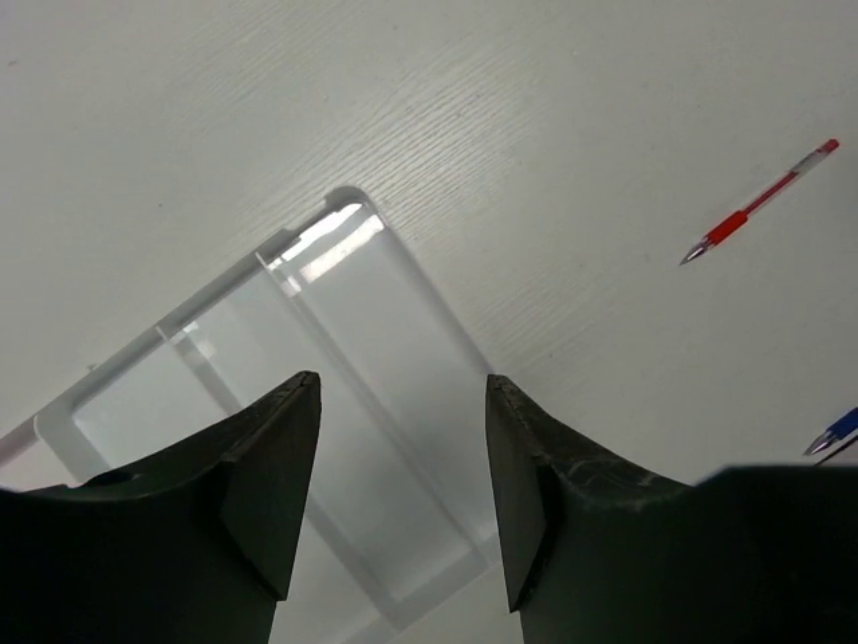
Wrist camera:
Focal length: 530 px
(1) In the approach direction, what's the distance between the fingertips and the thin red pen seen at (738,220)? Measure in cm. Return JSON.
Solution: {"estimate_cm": 21.8}
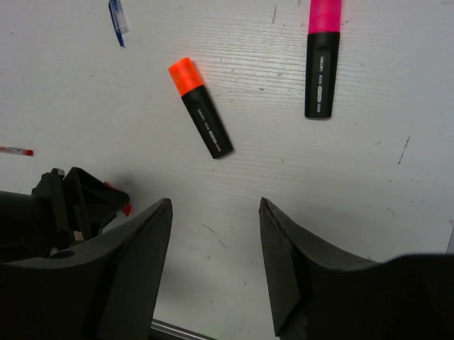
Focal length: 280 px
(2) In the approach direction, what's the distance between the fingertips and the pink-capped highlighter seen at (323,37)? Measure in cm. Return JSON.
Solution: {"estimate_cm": 16.3}
